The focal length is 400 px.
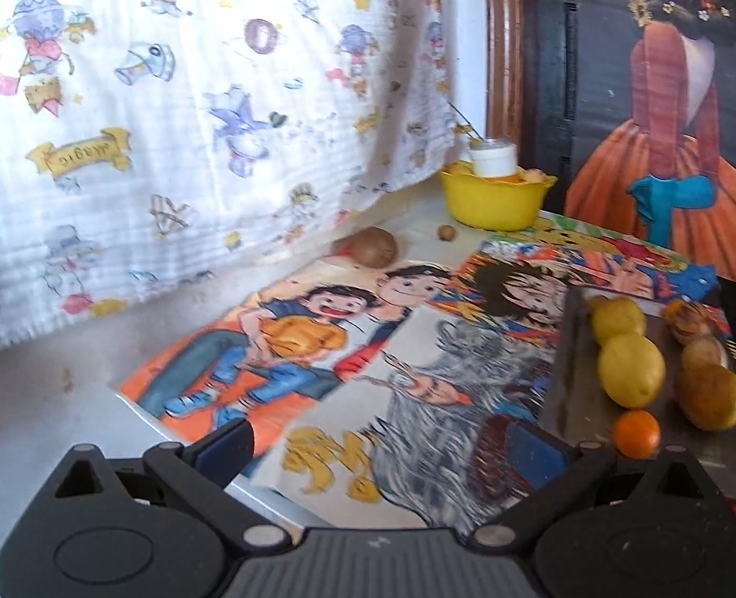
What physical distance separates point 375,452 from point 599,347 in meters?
0.254

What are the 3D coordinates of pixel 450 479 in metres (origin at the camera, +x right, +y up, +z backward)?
(0.046, -0.101, -0.200)

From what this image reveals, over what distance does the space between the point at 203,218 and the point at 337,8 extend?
0.254 meters

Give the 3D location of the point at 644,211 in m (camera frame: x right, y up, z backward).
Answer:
(0.708, 0.240, -0.817)

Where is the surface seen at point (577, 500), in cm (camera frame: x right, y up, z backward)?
(4.4, -4.2, -6.7)

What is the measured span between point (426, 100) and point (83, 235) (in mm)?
535

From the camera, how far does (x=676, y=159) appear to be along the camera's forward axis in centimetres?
71.8

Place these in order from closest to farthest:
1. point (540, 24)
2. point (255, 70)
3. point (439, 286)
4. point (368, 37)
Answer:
point (255, 70) → point (368, 37) → point (439, 286) → point (540, 24)

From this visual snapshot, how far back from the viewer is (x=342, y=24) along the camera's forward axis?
12.95 inches

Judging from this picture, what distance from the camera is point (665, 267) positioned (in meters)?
0.445

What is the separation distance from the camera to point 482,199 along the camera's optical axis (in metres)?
0.612

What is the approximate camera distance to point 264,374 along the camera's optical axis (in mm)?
295

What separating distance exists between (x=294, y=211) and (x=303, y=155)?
0.174ft

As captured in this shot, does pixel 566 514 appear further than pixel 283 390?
No

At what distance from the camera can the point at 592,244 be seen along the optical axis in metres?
0.626

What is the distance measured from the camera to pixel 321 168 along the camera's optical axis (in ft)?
1.196

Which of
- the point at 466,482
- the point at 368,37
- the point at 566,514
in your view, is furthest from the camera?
the point at 368,37

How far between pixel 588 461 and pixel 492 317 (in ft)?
1.031

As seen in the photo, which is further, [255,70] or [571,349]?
[571,349]

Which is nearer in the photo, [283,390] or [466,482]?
[466,482]

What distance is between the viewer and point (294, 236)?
1.264 ft

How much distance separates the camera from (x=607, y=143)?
802mm

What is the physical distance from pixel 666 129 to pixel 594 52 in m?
0.259
